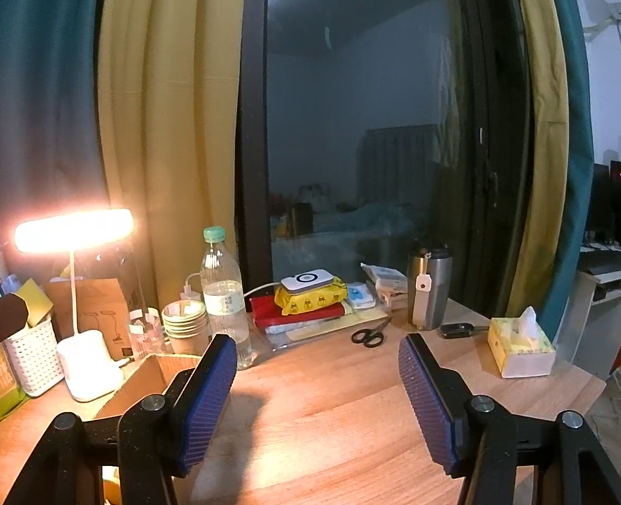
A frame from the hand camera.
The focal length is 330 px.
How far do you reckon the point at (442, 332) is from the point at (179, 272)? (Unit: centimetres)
52.8 cm.
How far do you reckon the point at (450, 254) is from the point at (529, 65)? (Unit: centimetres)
90.2 cm.
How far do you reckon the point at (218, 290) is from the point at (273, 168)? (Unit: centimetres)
37.9 cm.
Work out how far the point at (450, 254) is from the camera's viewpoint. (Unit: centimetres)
54.9 cm.
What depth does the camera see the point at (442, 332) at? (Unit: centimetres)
56.2 cm.
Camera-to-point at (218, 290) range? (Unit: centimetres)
46.8 cm.
